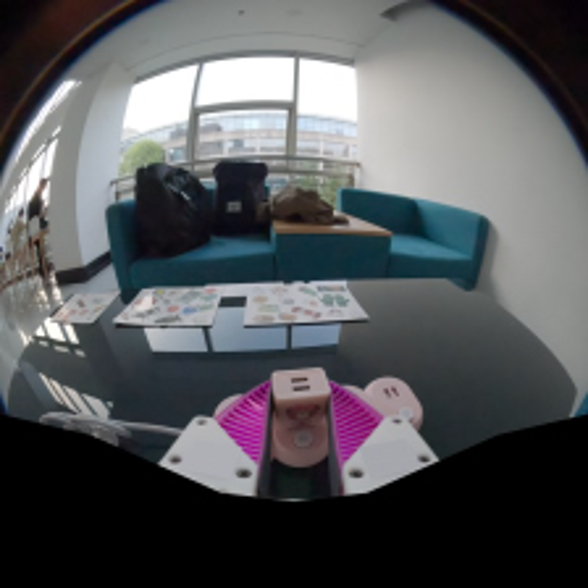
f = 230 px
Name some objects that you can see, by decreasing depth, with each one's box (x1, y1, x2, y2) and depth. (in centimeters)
- teal sofa: [336, 189, 488, 289]; 131.3 cm
- black bag: [213, 160, 268, 234]; 112.4 cm
- brown bag: [270, 184, 349, 226]; 85.7 cm
- wooden side table: [273, 213, 391, 281]; 83.9 cm
- teal sofa: [105, 200, 276, 297]; 80.0 cm
- black bag: [134, 163, 213, 257]; 76.0 cm
- sticker sheet: [244, 281, 368, 326]; 45.4 cm
- sticker sheet: [113, 286, 223, 328]; 42.0 cm

